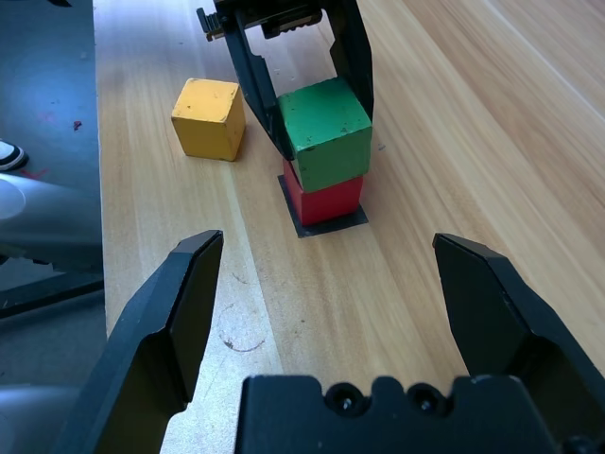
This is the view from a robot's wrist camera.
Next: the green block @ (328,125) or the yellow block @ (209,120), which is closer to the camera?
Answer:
Closer: the green block
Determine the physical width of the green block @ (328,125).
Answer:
Looks like 0.040 metres.
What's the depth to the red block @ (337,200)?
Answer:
Maybe 0.234 metres.
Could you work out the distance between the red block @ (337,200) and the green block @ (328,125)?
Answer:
They're about 0.059 metres apart.
